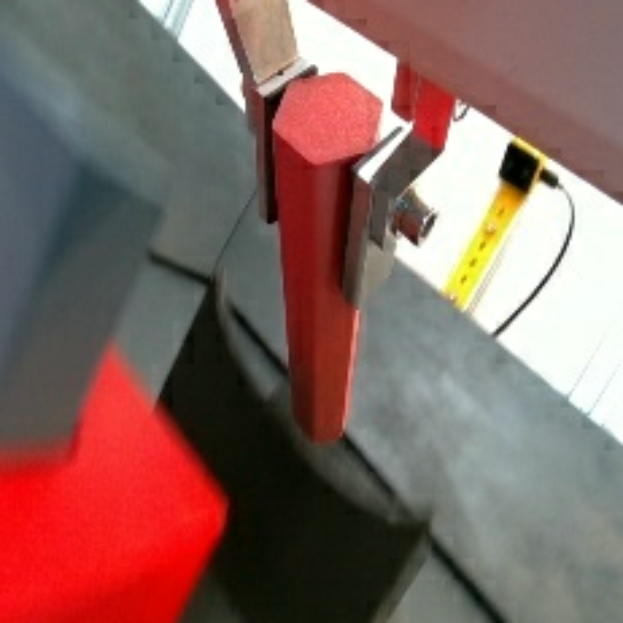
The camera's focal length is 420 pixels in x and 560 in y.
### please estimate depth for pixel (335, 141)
About 114 millimeters from the camera.

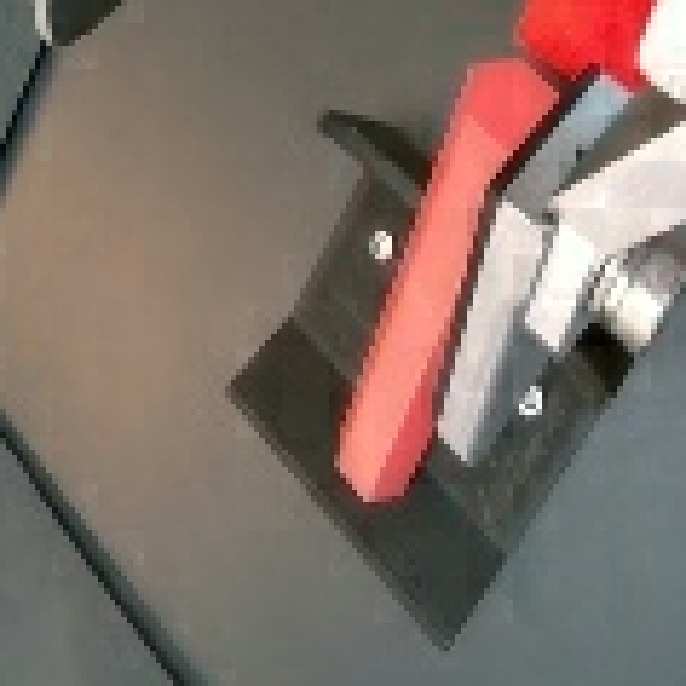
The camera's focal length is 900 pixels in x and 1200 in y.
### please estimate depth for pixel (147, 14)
About 426 millimeters from the camera.

